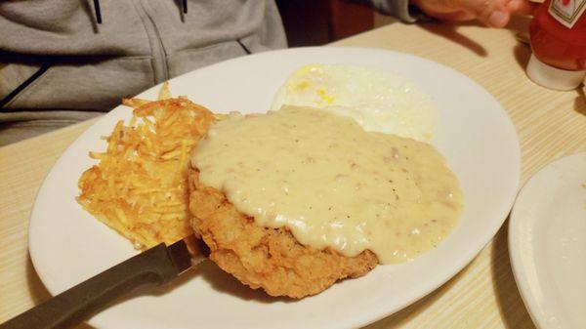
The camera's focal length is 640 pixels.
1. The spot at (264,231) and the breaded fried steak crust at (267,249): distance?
~0.5 in.
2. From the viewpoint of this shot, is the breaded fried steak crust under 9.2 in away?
No.
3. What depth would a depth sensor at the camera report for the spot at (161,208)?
~18.5 in.
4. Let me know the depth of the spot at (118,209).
~18.0 in.
